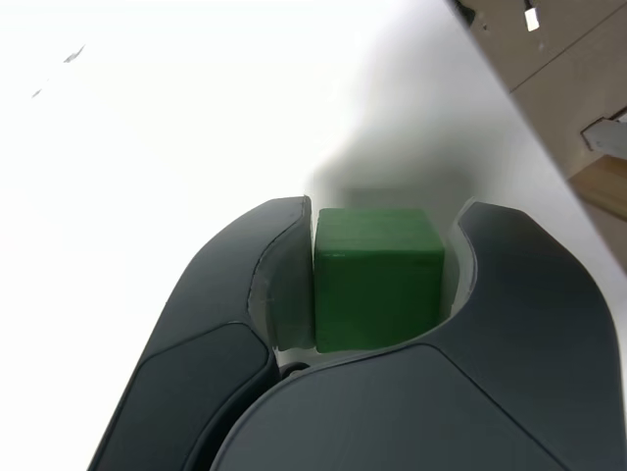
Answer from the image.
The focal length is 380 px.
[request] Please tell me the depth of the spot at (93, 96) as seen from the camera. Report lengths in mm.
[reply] 181
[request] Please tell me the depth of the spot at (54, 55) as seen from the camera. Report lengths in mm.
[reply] 174
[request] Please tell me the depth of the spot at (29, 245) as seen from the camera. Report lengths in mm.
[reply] 214
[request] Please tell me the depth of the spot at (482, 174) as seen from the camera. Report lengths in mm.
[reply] 191
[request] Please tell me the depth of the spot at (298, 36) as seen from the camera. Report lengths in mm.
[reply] 168
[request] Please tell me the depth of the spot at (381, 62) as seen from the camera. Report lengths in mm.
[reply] 172
